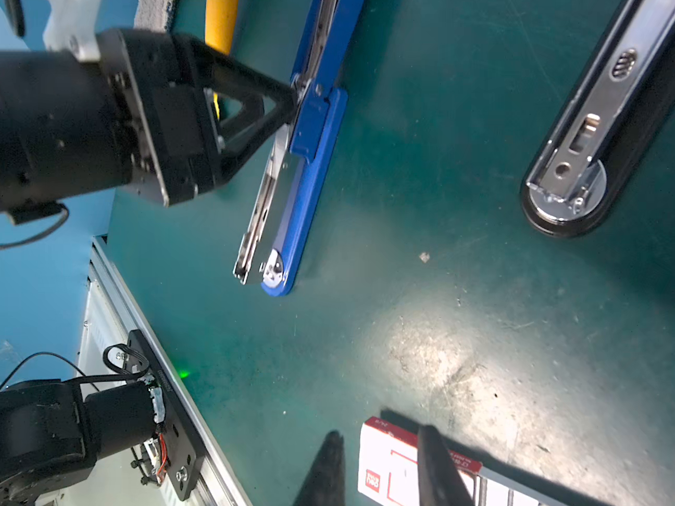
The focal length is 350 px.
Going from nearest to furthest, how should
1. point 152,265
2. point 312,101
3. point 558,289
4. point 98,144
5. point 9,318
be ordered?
point 558,289
point 98,144
point 312,101
point 152,265
point 9,318

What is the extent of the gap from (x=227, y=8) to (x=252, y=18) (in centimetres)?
2.0

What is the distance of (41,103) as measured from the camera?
0.535 feet

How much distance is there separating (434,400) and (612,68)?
164 mm

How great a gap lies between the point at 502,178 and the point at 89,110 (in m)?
0.196

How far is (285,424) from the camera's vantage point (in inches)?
11.19

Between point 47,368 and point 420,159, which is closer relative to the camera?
point 420,159

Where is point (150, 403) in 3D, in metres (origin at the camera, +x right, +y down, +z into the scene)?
(-0.200, 0.153, 0.410)

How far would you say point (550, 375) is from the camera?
0.150 m

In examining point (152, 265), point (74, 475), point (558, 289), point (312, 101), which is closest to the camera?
point (558, 289)

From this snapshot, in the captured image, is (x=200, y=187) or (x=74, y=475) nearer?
(x=200, y=187)

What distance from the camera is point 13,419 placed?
12.87 inches

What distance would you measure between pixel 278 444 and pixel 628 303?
0.852 ft

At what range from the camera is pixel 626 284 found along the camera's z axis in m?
0.131

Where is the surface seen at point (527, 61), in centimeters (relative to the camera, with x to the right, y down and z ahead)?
(8.9, -8.4, 15.4)

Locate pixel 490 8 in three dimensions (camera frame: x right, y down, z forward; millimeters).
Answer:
(77, -115, 166)

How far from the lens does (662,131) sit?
0.400 ft

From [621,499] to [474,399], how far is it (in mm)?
66

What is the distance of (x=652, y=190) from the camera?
12.4 cm

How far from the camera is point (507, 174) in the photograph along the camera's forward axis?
162 mm

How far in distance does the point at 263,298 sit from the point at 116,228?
0.366 meters

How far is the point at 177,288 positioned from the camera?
41.4 cm

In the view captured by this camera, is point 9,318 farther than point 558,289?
Yes
